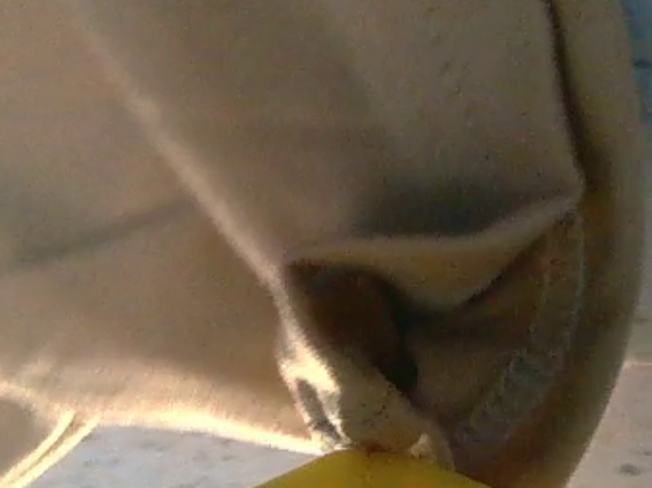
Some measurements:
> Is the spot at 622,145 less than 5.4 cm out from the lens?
no
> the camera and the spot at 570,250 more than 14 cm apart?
no
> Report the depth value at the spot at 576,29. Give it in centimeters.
I'd say 7.3 cm.
